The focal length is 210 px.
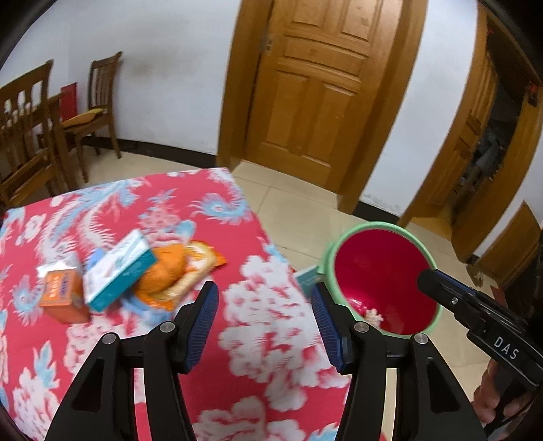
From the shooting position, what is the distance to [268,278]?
0.810 feet

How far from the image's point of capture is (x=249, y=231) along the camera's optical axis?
0.294m

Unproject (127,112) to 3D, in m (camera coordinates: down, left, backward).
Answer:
(-0.957, 1.113, -1.196)

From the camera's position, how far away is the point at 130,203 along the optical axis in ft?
0.951

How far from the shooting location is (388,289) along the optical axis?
449 millimetres

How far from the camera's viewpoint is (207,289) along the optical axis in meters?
0.108

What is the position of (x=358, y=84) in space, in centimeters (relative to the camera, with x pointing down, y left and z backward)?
(-91.2, -56.9, -96.9)

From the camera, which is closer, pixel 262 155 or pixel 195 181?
pixel 195 181

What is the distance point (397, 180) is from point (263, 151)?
0.974 m

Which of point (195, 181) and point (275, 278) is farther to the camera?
point (195, 181)

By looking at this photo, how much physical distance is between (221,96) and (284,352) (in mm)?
1305

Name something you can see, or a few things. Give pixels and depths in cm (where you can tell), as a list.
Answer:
- orange box (64, 299)
- orange snack wrapper (180, 270): 19.3 cm
- table (272, 339): 19.4 cm

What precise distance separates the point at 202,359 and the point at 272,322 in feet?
0.271

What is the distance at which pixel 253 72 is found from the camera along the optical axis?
3.510 ft

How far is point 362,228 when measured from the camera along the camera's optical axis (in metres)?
0.379

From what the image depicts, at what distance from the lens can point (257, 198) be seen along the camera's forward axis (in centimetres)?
128.7

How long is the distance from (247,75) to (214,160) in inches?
24.73

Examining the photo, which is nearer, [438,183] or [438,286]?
[438,286]
